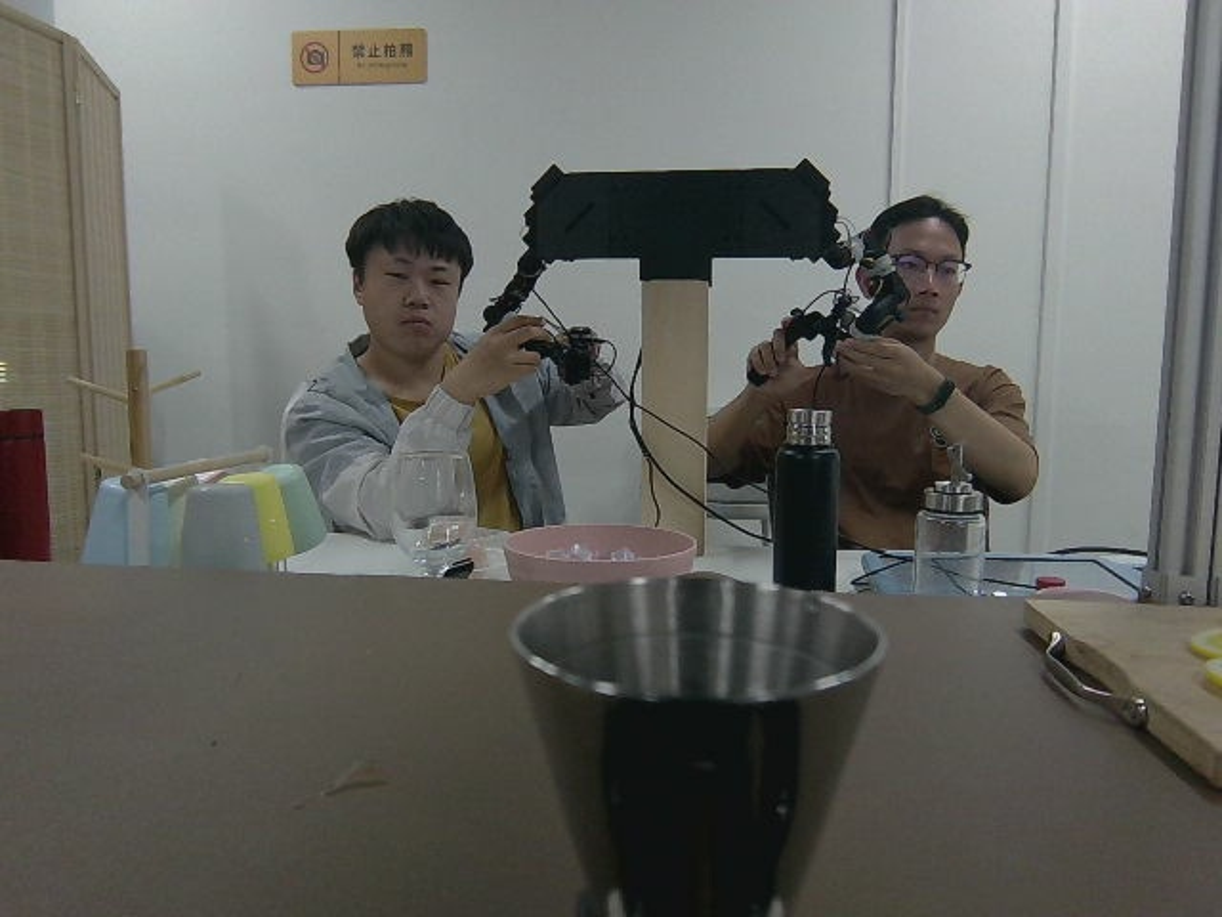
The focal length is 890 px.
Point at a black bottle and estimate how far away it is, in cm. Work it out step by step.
Position in the image: (804, 476)
Edges: (772, 499), (837, 499)
Apparent size = 837 − 772 = 65 px
Actual size ≈ 7.1 cm
Distance from the camera = focal length × actual size ÷ apparent size = 890 × 7.1 ÷ 65 = 97.2 cm
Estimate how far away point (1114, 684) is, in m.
0.457
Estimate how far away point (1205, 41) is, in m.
0.577
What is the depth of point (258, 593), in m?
0.657
